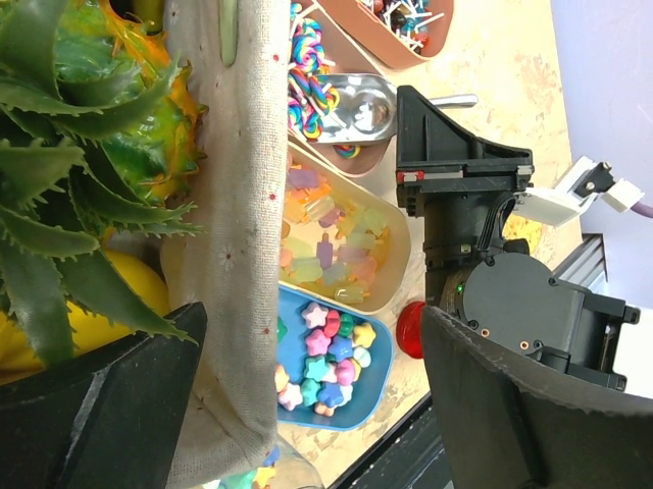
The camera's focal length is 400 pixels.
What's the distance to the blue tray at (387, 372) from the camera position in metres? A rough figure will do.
0.37 metres
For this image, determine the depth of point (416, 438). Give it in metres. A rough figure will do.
0.46 metres
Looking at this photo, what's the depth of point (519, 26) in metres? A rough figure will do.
0.54 metres
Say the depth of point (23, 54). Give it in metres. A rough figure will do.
0.09 metres
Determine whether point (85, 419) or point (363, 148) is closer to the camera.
Point (85, 419)
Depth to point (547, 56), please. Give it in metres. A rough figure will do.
0.58 metres
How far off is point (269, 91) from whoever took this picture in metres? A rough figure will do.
0.13 metres
